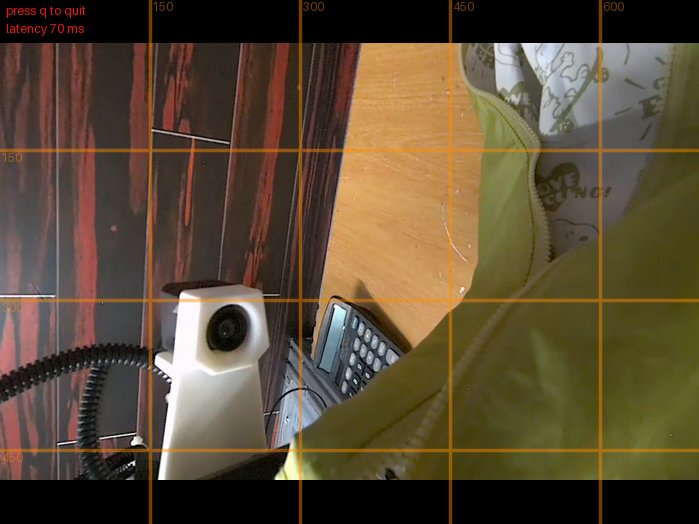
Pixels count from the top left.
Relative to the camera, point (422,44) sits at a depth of 502 millimetres.
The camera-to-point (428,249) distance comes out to 481 millimetres.
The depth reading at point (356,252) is 606 millimetres.
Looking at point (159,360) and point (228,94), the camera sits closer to point (159,360).
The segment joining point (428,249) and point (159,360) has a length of 345 millimetres.
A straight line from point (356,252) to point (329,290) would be 93 millimetres long.
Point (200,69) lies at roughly 584 millimetres from the camera.
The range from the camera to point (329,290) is 669 millimetres.
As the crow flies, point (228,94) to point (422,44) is 281 millimetres.
